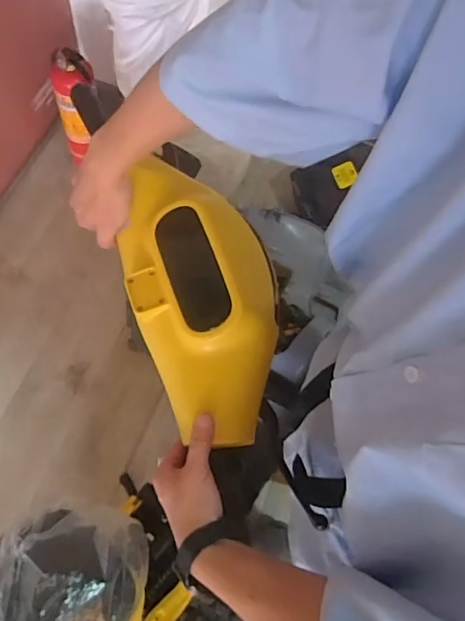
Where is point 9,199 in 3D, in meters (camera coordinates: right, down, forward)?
(-0.753, -0.374, 1.639)

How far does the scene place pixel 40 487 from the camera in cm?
133.0

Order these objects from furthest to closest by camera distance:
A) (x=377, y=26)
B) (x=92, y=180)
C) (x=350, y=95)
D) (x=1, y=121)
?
(x=1, y=121)
(x=92, y=180)
(x=350, y=95)
(x=377, y=26)

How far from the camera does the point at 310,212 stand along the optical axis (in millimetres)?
1628

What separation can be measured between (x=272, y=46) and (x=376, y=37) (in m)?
0.081

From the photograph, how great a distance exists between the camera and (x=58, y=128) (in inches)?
68.78

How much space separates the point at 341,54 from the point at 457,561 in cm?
34.6

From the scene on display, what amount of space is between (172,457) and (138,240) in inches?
9.67

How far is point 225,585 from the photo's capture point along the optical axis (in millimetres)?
417

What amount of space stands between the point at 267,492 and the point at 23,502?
0.670 metres

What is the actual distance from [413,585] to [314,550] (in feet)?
0.639

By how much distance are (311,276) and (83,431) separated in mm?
818

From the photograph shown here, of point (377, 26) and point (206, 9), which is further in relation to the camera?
point (206, 9)

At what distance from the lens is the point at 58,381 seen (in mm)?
1465

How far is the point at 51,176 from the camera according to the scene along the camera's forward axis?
1716 millimetres

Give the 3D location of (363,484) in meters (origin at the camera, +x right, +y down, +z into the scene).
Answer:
(0.092, 0.125, 0.371)

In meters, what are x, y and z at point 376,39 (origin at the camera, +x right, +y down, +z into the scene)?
(0.090, -0.173, 0.330)

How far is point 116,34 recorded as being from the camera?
122.4cm

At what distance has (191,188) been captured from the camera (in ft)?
1.929

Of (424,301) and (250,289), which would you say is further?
(250,289)

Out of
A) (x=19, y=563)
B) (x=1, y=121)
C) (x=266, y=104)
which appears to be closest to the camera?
(x=266, y=104)

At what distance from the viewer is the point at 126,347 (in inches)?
59.47
